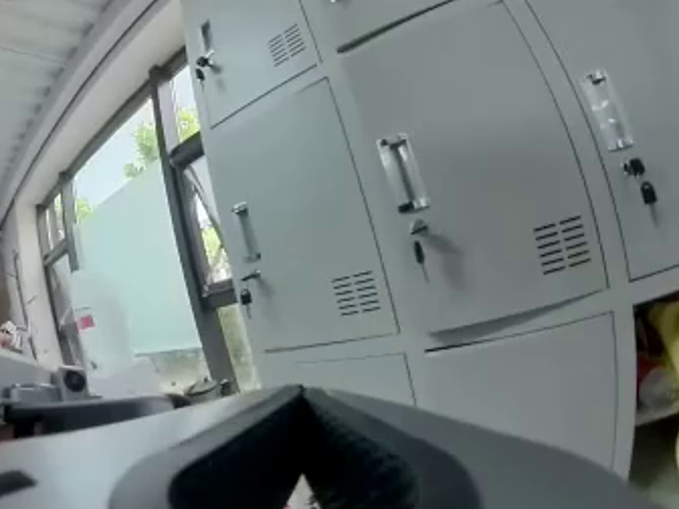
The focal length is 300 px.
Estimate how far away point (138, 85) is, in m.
1.799
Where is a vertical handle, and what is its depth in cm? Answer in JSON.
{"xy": [237, 211], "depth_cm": 54.7}
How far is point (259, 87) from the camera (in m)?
0.521
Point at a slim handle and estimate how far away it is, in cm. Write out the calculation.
Location: (395, 148)
Opposite edges: (391, 137), (414, 210)
Size in the image = sqrt((414 - 391)^2 + (210 - 137)^2) = 77 px
Real size: about 10.6 cm
Depth = focal length * real size / size in the image = 300 * 10.6 / 77 = 41.3 cm
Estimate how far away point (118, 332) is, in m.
1.281
